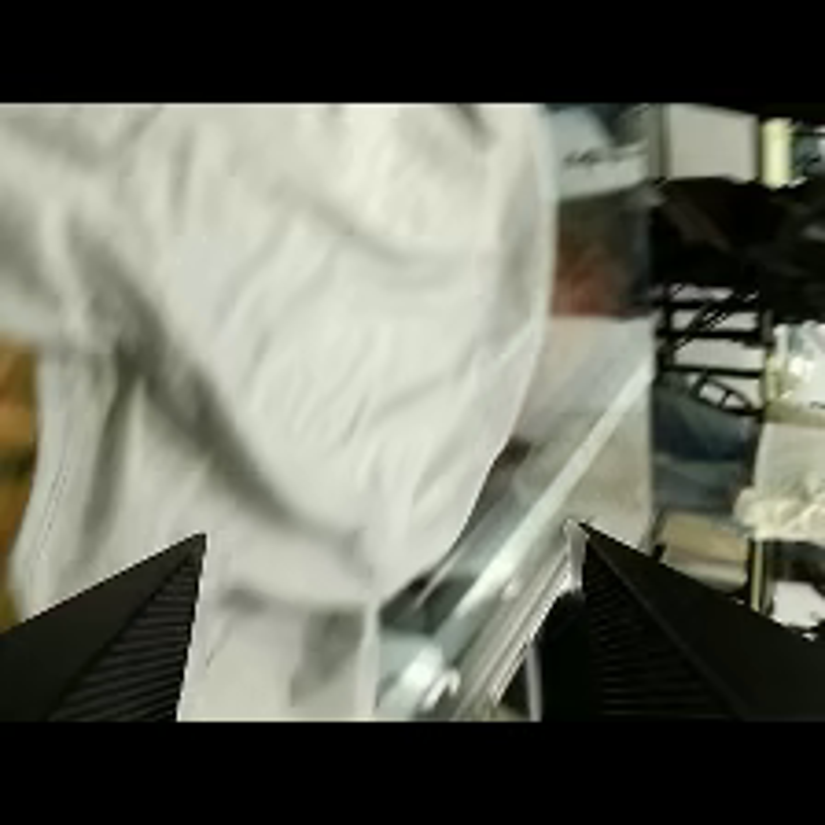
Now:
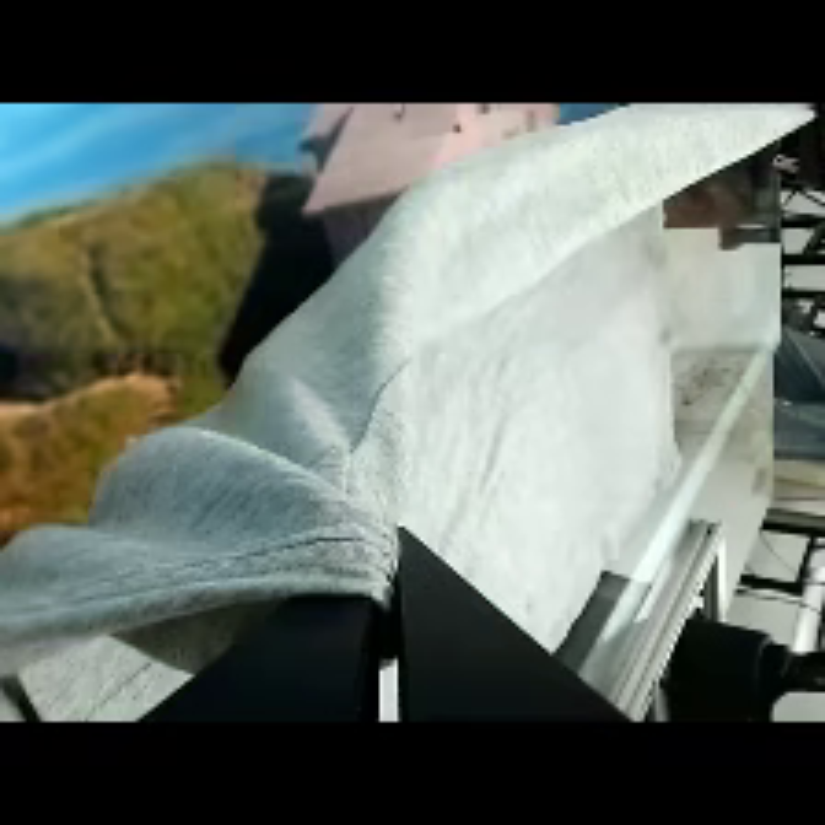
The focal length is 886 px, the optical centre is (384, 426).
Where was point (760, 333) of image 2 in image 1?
[634, 360]
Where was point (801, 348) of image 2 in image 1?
[684, 411]
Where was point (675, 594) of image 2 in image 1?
[547, 581]
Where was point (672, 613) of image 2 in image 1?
[542, 596]
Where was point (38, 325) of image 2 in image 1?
out of view
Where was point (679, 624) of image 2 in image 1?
[548, 605]
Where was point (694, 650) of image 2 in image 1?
[560, 628]
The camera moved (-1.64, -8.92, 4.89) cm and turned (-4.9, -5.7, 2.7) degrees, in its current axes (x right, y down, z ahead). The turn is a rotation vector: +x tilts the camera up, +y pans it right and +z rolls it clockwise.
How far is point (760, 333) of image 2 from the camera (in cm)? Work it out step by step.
Same point in image 1: (634, 360)
Lens distortion: small
With the camera's turn undone = (634, 360) rotated by (4.9, 5.7, -2.7) degrees = (730, 265)
Disparity in y = 265 - 333 = -68 px
Pixels from centre = 265 - 426 = -161 px
Depth = (focal length * move down - pixels from centre * move ahead) / disparity = (886 * (-8.92) - (-161) * 4.89) / (-68) = (-7903.12 - (-787.29)) / (-68) = -7115.83 / (-68) = 104.6 cm
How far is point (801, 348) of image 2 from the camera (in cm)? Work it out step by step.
Same point in image 1: (684, 411)
Lens distortion: small
With the camera's turn undone = (684, 411) rotated by (4.9, 5.7, -2.7) degrees = (785, 316)
Disparity in y = 316 - 348 = -32 px
Pixels from centre = 316 - 426 = -110 px
Depth = (focal length * move down - pixels from centre * move ahead) / disparity = (886 * (-8.92) - (-110) * 4.89) / (-32) = (-7903.12 - (-537.9)) / (-32) = -7365.22 / (-32) = 230.2 cm
